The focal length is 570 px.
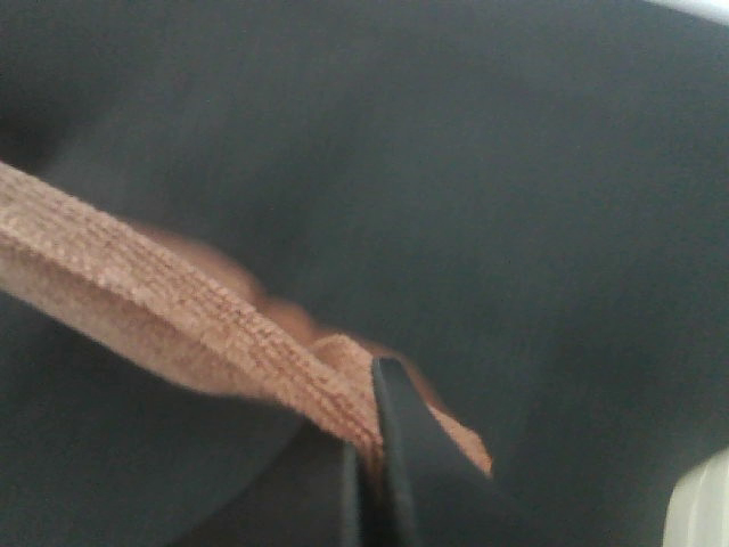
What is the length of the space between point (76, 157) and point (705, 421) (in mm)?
505

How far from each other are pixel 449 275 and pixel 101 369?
9.87 inches

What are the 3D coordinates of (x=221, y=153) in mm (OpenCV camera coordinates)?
(-123, -86, 490)

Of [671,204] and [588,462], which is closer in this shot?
[588,462]

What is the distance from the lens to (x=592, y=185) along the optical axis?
48.2 cm

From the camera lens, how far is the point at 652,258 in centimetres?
44.4

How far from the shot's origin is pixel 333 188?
0.481 metres

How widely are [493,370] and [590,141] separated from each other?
23.7 cm

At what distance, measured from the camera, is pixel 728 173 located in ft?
1.540

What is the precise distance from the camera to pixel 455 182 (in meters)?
0.490

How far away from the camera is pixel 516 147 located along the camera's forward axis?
509 millimetres

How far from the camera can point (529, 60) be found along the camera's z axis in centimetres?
56.0

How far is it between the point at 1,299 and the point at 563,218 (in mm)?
420

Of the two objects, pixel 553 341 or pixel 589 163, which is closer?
pixel 553 341

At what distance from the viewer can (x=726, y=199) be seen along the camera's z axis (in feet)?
1.503

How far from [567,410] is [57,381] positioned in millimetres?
330

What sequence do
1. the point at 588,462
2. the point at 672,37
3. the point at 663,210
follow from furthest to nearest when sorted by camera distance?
the point at 672,37 → the point at 663,210 → the point at 588,462

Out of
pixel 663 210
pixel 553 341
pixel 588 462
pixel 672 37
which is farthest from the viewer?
pixel 672 37

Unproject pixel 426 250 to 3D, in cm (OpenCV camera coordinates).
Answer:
(4.9, -0.3, 45.2)

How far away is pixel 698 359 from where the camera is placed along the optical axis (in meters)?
0.408

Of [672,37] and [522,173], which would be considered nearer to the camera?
[522,173]

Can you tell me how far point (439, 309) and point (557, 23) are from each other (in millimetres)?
355

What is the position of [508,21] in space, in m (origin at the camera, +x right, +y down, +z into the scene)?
(0.149, -0.240, 0.593)
